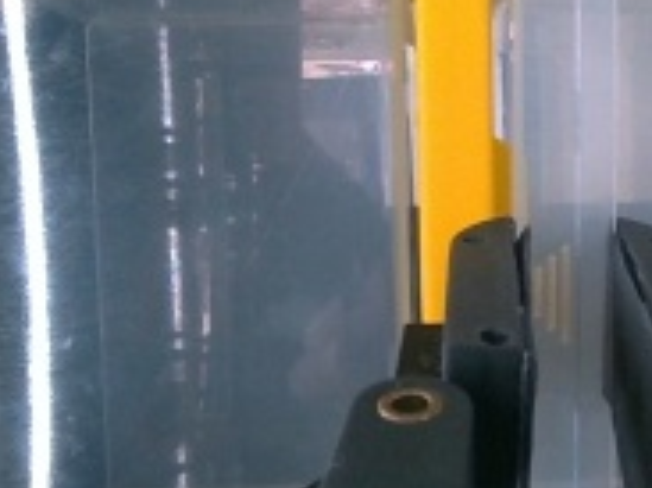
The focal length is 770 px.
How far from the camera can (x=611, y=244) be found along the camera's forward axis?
3.53 inches

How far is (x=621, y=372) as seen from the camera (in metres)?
0.086

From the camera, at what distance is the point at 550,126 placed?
0.089 metres

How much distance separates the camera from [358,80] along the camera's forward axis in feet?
0.632

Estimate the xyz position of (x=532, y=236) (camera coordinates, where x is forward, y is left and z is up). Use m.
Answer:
(0.091, -0.025, 0.001)

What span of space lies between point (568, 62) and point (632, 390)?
0.129 feet

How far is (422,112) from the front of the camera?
0.387 feet

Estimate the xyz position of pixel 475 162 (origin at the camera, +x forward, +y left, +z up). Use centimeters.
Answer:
(10.3, -2.0, 1.1)

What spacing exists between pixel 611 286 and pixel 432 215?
1.01 inches

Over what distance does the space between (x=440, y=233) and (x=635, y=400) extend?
0.105ft

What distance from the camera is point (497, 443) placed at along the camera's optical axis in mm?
77

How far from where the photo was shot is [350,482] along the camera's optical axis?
64 millimetres

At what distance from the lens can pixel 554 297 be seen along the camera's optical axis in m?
0.090

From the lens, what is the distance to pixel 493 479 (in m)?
0.078

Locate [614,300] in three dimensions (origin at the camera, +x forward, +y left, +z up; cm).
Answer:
(8.9, -3.5, -0.7)
